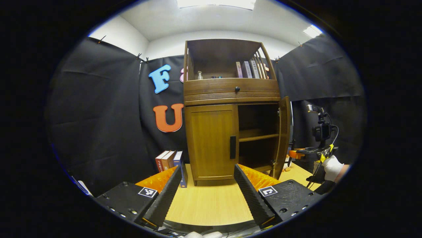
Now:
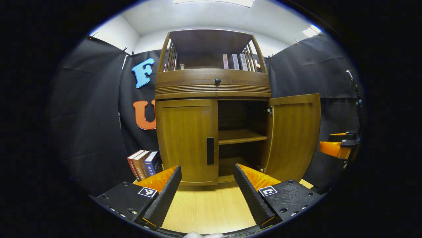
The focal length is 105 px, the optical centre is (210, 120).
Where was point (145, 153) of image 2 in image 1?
[171, 153]
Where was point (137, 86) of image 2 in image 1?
[156, 91]
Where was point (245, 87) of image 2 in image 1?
[259, 93]
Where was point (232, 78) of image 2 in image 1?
[248, 86]
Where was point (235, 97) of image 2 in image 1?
[251, 102]
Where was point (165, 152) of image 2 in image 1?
[193, 151]
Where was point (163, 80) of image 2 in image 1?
[190, 88]
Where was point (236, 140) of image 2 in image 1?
[254, 138]
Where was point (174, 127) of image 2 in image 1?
[202, 129]
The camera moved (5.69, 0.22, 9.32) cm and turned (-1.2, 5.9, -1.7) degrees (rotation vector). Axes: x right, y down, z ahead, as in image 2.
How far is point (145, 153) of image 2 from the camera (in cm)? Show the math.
Match in image 1: (171, 153)
Lens distortion: too large to triangulate
Estimated depth ≈ 50.5 cm
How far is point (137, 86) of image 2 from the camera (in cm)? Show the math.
Match in image 1: (156, 91)
Lens distortion: too large to triangulate
Estimated depth ≈ 78.5 cm
